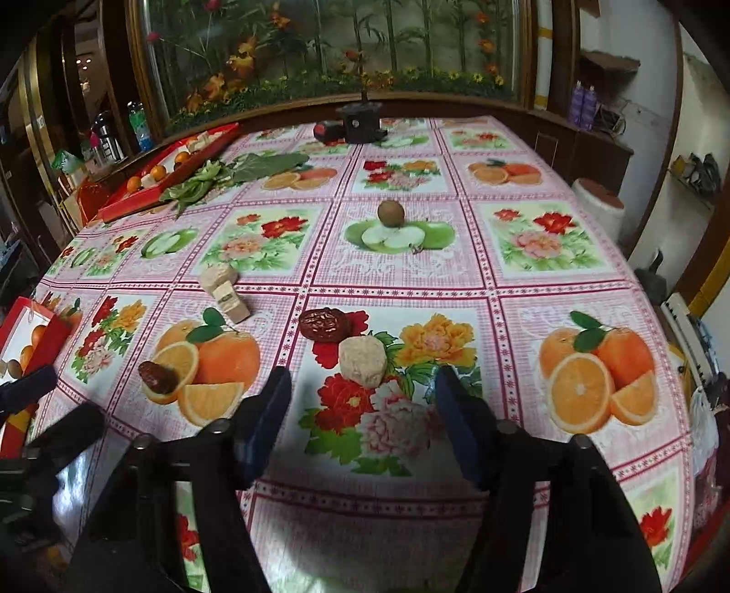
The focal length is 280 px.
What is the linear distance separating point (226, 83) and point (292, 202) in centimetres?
111.8

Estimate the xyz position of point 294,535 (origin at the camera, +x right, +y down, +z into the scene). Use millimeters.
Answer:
(-27, 95, 82)

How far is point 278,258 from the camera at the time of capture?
0.634 feet

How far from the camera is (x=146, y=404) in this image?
0.398ft

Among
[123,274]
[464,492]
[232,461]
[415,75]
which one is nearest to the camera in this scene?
[232,461]

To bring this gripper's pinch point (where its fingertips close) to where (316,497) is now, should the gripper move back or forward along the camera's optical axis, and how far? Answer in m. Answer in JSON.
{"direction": "back", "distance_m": 0.036}

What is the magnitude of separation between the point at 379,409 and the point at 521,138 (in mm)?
1223

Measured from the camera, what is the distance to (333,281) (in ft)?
0.571

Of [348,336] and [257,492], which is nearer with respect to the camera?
[257,492]

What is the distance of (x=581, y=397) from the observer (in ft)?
0.323

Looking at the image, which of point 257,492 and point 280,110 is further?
point 280,110

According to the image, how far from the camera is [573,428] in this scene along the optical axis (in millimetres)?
91

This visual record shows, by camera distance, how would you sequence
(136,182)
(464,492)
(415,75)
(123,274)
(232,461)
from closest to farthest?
(232,461), (464,492), (123,274), (136,182), (415,75)

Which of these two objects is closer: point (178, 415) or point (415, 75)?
point (178, 415)

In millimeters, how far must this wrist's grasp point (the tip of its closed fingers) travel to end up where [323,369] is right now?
21

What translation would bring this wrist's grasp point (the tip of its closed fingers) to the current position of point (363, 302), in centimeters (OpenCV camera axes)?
(0.0, -3.6, 3.1)

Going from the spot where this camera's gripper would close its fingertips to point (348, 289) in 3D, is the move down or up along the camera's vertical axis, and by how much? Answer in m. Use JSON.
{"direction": "up", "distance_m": 0.043}

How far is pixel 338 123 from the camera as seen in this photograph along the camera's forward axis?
1.228ft

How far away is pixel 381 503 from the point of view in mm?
90

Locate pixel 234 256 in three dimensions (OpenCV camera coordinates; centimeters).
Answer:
(-9.9, -3.5, 20.1)

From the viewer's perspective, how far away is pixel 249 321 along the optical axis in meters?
0.158

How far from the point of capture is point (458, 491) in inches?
3.47

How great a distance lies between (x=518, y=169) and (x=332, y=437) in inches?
12.25

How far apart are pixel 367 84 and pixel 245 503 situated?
1208mm

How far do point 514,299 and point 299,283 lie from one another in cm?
13.1

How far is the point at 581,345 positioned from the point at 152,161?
71.0 centimetres

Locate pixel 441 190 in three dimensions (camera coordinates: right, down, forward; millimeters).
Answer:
(74, -102, 239)
